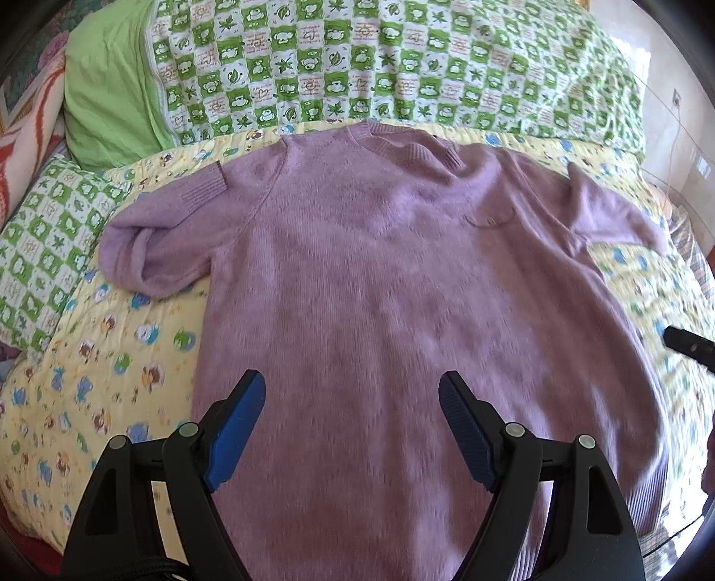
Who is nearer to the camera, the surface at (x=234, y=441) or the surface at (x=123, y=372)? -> the surface at (x=234, y=441)
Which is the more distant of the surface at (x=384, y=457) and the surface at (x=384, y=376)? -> the surface at (x=384, y=376)
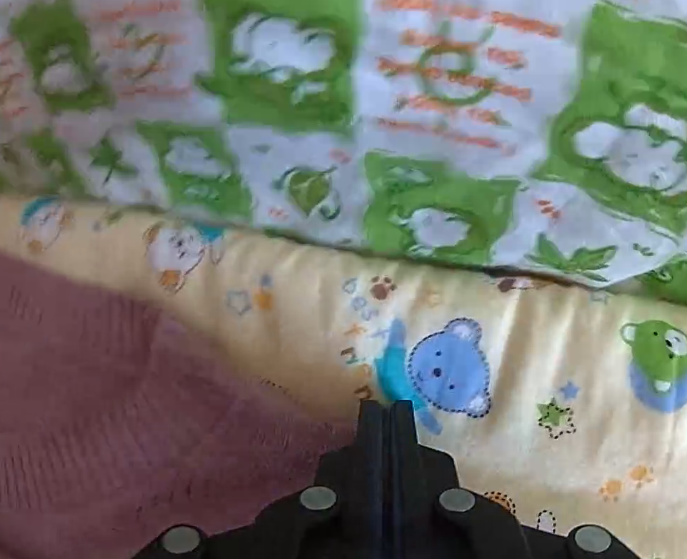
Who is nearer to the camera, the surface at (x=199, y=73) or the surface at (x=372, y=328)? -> the surface at (x=199, y=73)
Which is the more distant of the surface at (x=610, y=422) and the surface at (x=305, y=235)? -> the surface at (x=305, y=235)
